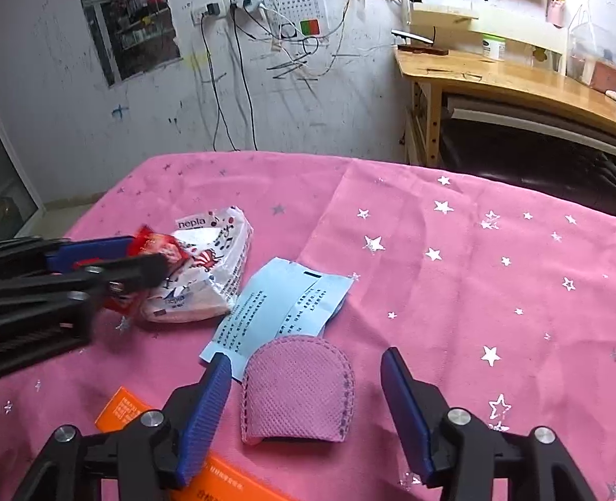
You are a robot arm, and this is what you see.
Question: Distance of the point at (x=552, y=162) from camera < 20 inches? Reply YES or NO.
Answer: NO

Question: Depth to the orange box at (x=221, y=493), please. Report lengths in inches.
Answer: 3.1 inches

Question: Compare the depth of the point at (x=337, y=283) and the point at (x=269, y=170). Which is farther?
Answer: The point at (x=269, y=170)

Question: depth check: the point at (x=505, y=198) vs the point at (x=322, y=273), which is farther
Answer: The point at (x=505, y=198)

Question: The point at (x=334, y=410) nearer to the lens than the pink star-print cloth at (x=505, y=290)? Reply YES or NO.
Answer: YES

Question: What's the depth of the point at (x=223, y=126) in this frame in inches?
Answer: 58.8 inches

